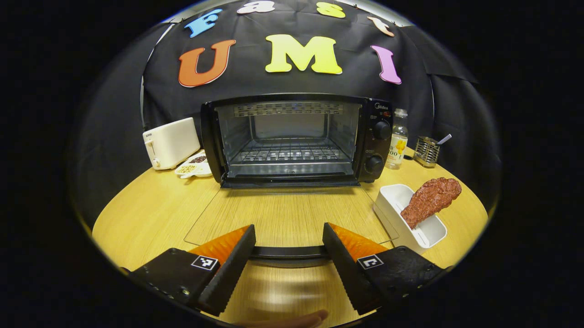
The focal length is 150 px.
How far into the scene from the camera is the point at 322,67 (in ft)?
1.552

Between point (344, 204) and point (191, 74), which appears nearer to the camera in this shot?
point (344, 204)

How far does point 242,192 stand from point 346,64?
0.704 m

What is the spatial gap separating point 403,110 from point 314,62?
1.422 feet

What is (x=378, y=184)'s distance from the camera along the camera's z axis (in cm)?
27.7

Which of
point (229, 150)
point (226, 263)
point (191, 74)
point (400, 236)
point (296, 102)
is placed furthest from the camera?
point (191, 74)

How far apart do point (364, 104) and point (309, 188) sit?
202 millimetres

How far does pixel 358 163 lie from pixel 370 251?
0.194 metres

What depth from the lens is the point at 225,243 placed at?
98 mm

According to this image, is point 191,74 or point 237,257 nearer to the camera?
point 237,257

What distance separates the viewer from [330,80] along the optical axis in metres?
0.497

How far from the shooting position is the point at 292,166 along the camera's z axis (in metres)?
0.267

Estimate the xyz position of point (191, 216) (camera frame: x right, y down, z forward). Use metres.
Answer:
(-0.174, 0.101, 0.201)

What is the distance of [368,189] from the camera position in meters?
0.265

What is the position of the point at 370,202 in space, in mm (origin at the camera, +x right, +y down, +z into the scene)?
(146, 74, 228)

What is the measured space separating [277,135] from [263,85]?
265 millimetres

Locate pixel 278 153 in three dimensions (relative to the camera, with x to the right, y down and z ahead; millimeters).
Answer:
(-29, -33, 343)

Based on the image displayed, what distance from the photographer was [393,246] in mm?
131

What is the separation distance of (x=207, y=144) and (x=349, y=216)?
0.890 ft

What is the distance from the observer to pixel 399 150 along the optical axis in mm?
305

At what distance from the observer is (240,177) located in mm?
259

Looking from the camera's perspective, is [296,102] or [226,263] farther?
[296,102]

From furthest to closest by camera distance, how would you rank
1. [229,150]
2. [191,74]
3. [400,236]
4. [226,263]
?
1. [191,74]
2. [229,150]
3. [400,236]
4. [226,263]
